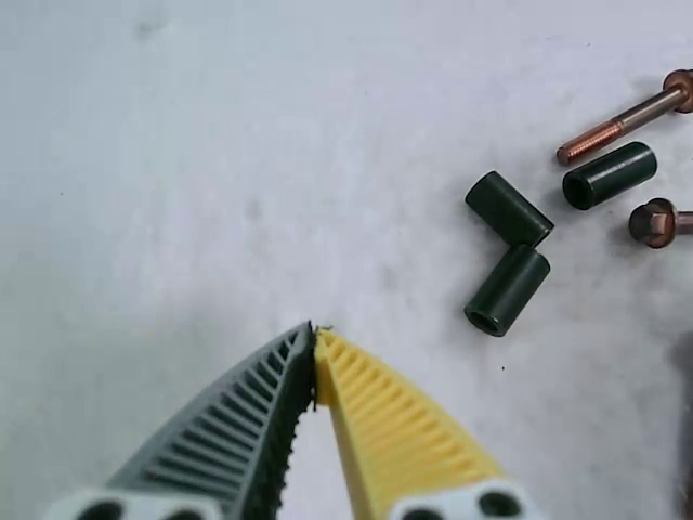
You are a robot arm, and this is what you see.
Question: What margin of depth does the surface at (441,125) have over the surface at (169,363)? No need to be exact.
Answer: 4 cm.

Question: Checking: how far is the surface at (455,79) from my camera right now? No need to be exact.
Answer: 24 cm.

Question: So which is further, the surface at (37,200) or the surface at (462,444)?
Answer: The surface at (37,200).

